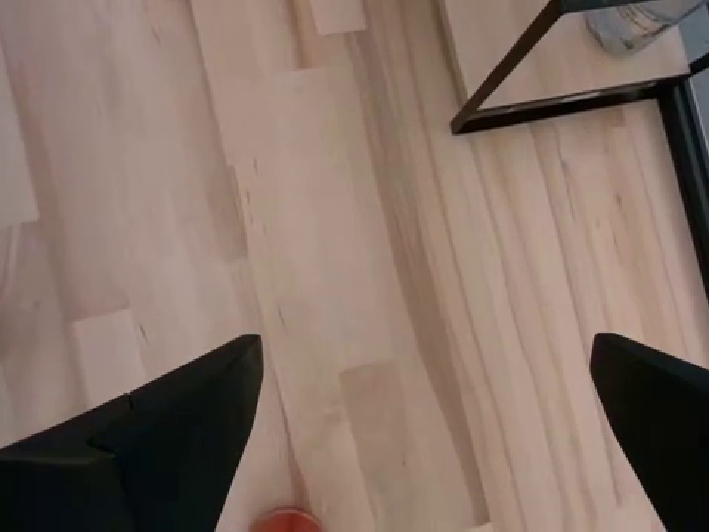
camera to pixel (275, 324) distance pls
Measure in cm. Roughly is fine. Spell it out.
Answer:
Thirty-eight centimetres
How far back from the lens is pixel (101, 324)? Measure in cm. Roughly is fine. Spell it out.
Answer:
Thirty-six centimetres
Find the real distance, not the image one, between pixel (101, 324) and pixel (566, 451). Measure in cm. Roughly is fine. Spell it out.
Answer:
Thirty-nine centimetres
From where this photo was taken, how far away is pixel (232, 105)? Measure in cm. Roughly is fine. Spell it out.
Answer:
Thirty-eight centimetres
